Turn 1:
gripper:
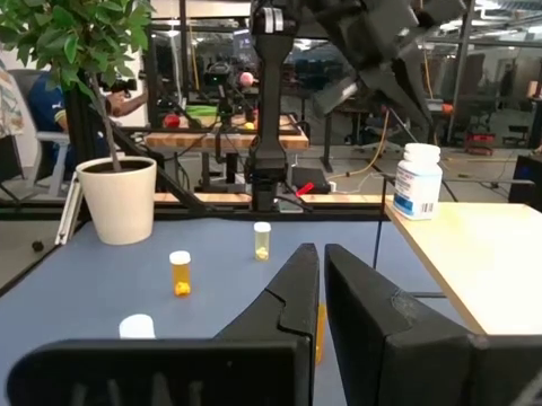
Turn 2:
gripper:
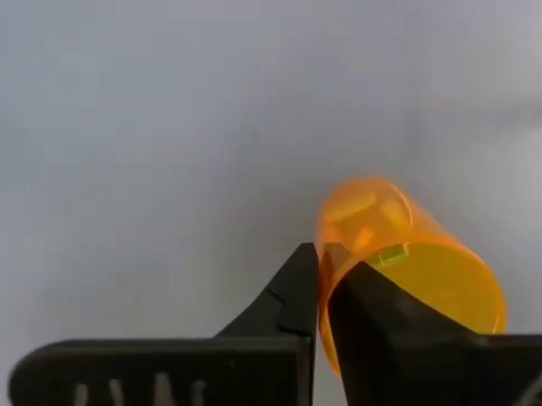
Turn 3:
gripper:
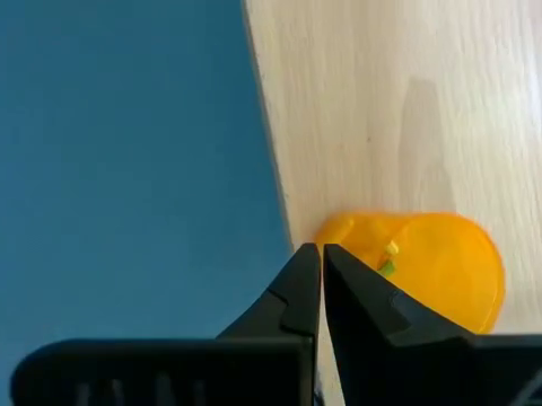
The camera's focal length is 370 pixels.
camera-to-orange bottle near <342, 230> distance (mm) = 155
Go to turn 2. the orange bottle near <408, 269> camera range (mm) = 123
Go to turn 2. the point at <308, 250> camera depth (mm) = 99
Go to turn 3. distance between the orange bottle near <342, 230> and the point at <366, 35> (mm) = 87
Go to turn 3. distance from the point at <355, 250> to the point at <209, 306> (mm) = 175
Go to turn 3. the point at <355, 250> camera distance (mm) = 153
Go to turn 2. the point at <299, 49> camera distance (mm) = 159
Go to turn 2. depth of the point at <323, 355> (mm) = 149
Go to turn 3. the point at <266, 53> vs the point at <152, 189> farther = point at <152, 189>
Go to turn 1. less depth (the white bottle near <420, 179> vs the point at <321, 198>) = white bottle near <420, 179>
